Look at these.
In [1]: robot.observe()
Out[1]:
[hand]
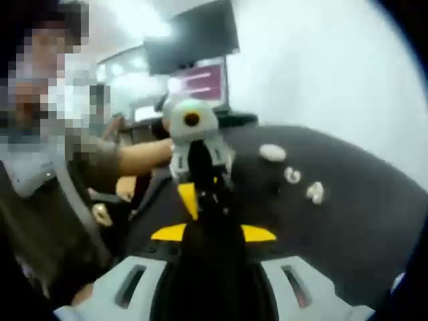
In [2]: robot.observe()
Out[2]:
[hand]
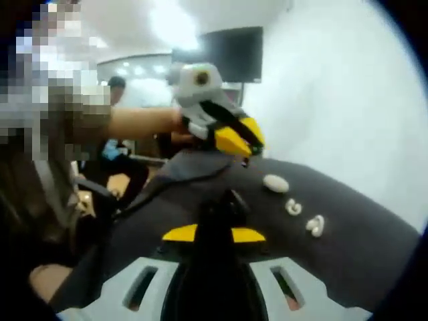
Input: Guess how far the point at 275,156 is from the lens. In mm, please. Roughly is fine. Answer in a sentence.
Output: The estimated depth of the point at 275,156 from the camera is 1126 millimeters.
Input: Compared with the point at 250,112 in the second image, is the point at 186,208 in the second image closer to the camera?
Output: yes
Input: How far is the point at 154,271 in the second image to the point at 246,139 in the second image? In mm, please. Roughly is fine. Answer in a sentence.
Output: Taking depth into account, the point at 154,271 in the second image and the point at 246,139 in the second image are 173 millimeters apart.
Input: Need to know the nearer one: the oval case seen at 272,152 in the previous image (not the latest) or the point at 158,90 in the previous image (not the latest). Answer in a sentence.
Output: Checking the oval case seen at 272,152 in the previous image (not the latest) against the point at 158,90 in the previous image (not the latest), the one with less depth is the oval case seen at 272,152 in the previous image (not the latest).
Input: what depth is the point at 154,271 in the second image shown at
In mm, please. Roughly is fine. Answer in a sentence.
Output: The z-distance from the camera to the point at 154,271 in the second image shown is 51 millimeters.
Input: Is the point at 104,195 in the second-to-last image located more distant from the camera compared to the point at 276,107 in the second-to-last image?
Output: no
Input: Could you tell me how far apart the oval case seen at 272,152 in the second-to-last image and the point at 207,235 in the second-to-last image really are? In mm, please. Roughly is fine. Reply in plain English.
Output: Straight-line distance, the oval case seen at 272,152 in the second-to-last image to the point at 207,235 in the second-to-last image: 214 millimeters.
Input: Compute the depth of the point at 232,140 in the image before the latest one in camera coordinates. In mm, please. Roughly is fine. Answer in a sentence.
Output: The depth of the point at 232,140 in the image before the latest one is 463 millimeters.
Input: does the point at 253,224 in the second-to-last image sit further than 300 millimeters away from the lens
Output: no
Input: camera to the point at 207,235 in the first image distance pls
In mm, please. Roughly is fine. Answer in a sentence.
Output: By my estimate, the point at 207,235 in the first image is 133 millimeters from the camera.
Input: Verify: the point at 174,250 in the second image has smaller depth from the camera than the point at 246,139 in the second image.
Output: yes
